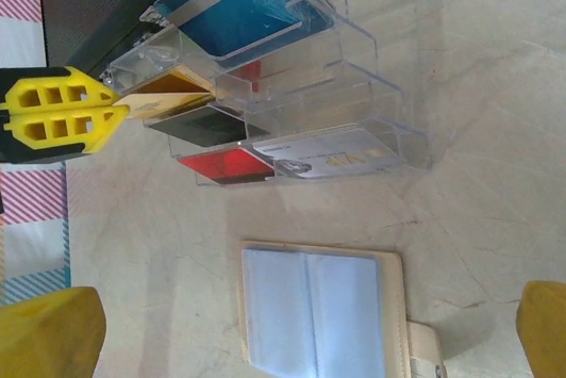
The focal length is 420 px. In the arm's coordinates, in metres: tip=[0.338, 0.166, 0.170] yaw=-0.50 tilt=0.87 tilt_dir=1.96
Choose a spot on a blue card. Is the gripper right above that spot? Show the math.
Blue card: at (233, 5)
Spot straight below the gripper: (520, 228)
Error right in the picture: about -0.100 m
Error up in the picture: about 0.112 m
Picture right, in the arm's axes = (cos(yaw), sin(yaw)) = (cos(-0.50), sin(-0.50)) = (0.878, -0.479)
Picture up, in the arm's axes = (-sin(yaw), cos(yaw)) = (0.479, 0.878)
Move = error right * picture right + error up * picture up = -0.100 * (0.878, -0.479) + 0.112 * (0.479, 0.878) = (-0.034, 0.146) m
Goal = tip + move = (0.338, 0.166) + (-0.034, 0.146) = (0.304, 0.312) m
Length of the move = sqrt((-0.034)^2 + 0.146^2) = 0.150 m
Lined up (within 0.02 m)? 0.150 >= 0.02, so no
